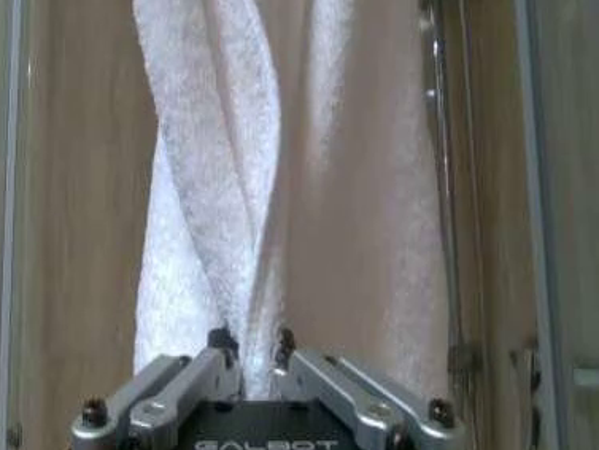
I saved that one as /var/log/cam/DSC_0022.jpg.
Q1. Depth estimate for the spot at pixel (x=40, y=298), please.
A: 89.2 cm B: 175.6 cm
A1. A

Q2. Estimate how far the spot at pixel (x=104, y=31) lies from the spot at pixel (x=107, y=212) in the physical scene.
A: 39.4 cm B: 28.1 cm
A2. B

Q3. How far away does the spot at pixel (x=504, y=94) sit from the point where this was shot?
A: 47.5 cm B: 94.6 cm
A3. B

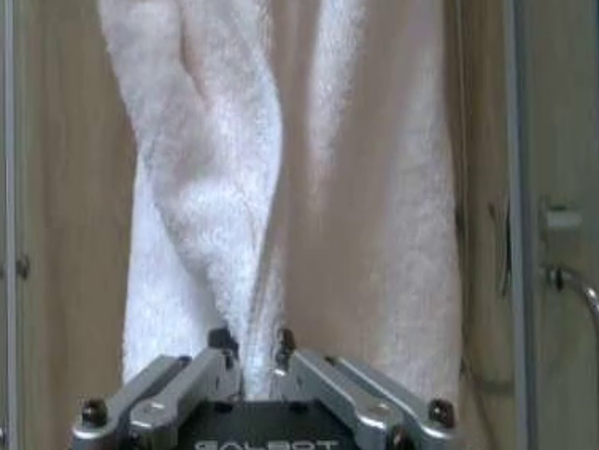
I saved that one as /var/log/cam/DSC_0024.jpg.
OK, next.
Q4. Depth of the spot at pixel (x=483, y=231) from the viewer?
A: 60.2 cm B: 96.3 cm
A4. B

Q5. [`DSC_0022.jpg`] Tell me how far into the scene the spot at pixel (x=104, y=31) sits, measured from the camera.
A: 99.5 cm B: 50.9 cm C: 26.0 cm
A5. A

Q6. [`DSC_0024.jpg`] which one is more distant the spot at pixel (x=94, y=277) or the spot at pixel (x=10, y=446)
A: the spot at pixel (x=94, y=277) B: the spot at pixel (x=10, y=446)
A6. A

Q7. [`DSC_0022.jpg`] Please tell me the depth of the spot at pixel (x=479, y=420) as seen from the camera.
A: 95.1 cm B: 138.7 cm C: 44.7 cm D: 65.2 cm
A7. A

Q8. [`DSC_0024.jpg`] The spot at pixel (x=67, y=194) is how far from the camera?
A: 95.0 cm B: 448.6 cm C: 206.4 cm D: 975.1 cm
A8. A

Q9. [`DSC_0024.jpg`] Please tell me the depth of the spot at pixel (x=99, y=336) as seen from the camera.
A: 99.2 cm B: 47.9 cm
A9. A

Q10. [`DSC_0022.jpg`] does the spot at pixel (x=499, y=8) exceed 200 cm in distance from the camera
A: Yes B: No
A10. B

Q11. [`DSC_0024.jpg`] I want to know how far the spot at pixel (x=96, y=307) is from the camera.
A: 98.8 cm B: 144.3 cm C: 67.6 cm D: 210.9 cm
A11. A

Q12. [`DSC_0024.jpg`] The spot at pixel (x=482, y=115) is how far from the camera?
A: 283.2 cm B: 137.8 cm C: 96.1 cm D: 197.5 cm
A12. C

